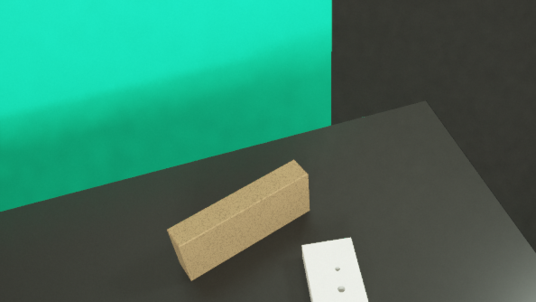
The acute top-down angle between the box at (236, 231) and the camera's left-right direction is 33 degrees.
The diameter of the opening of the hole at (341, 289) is 6 mm.
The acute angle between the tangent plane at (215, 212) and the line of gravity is 90 degrees.
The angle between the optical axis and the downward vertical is 43 degrees.
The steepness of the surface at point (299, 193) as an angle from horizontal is 90 degrees.
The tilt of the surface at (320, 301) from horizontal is 0 degrees.
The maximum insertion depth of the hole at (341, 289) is 6 mm.
